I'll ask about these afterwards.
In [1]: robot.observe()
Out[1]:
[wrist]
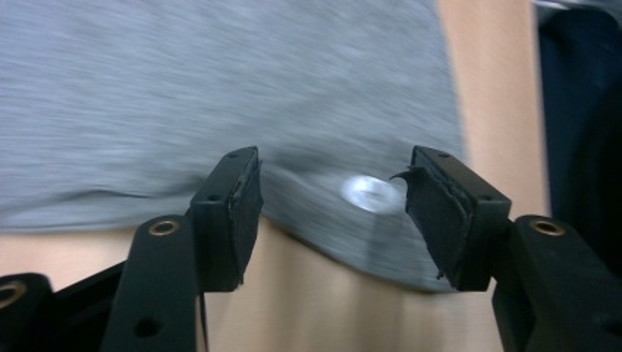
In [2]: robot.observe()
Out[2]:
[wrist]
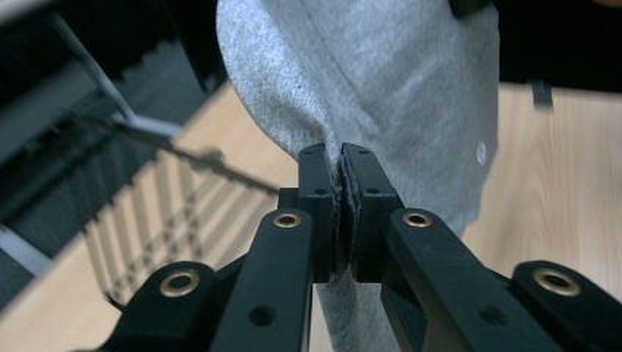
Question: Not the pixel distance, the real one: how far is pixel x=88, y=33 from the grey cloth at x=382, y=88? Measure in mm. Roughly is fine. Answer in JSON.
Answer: {"estimate_mm": 2299}

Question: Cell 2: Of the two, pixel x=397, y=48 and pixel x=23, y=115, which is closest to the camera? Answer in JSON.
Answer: {"estimate": "pixel x=397, y=48"}

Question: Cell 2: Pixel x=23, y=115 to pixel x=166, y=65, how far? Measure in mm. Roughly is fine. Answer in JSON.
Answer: {"estimate_mm": 982}

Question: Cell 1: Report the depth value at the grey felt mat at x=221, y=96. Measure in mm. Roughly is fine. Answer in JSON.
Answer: {"estimate_mm": 157}

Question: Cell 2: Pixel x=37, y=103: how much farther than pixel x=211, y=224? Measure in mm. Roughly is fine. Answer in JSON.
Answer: {"estimate_mm": 922}

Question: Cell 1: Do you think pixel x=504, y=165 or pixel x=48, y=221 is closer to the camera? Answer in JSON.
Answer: {"estimate": "pixel x=48, y=221"}

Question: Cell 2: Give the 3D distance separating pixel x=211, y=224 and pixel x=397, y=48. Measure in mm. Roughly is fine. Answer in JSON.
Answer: {"estimate_mm": 314}

